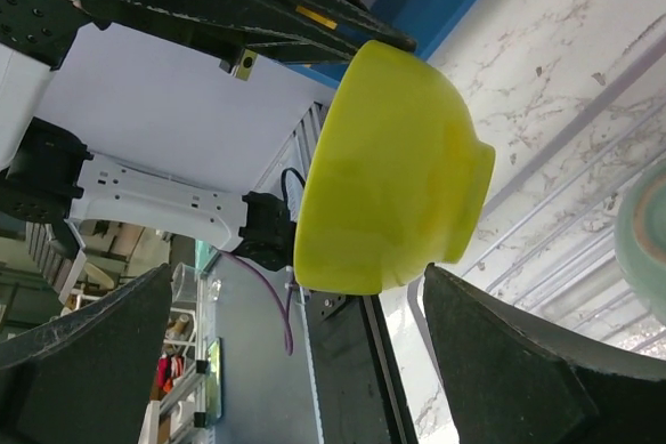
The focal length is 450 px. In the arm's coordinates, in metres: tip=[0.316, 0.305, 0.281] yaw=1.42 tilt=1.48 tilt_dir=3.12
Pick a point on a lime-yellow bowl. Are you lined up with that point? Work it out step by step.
Lime-yellow bowl: pixel (401, 170)
Spot straight below the gripper: (662, 369)
Gap right in the image: about 0.033 m, after correcting for the viewing angle (in raw pixels, the point is left of the landing spot)
Gap up in the image: about 0.031 m
Image right, in the arm's axes = (cos(yaw), sin(yaw)) = (cos(1.42), sin(1.42)) = (0.150, 0.989)
Image up, in the arm's axes = (-sin(yaw), cos(yaw)) = (-0.989, 0.150)
Move = gap right * image right + gap up * image up = 0.033 * (0.150, 0.989) + 0.031 * (-0.989, 0.150) = (-0.026, 0.037) m
Goal = tip + move = (0.316, 0.305) + (-0.026, 0.037) = (0.290, 0.342) m
Distance to move = sqrt((-0.026)^2 + 0.037^2) = 0.045 m
Lined up (within 0.02 m)? 0.045 >= 0.02, so no
